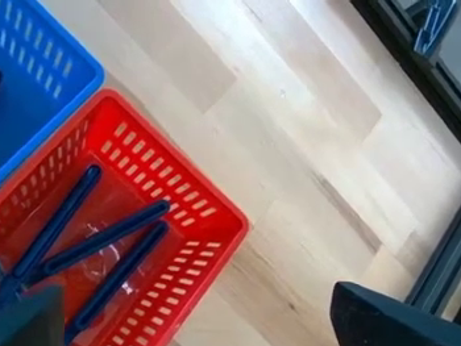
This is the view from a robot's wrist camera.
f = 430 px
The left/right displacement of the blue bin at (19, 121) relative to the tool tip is 4.0 inches left.
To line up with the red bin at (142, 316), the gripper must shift left.
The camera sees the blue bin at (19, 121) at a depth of 10.3 inches.
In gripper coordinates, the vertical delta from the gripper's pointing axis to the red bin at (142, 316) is 3.2 inches down.
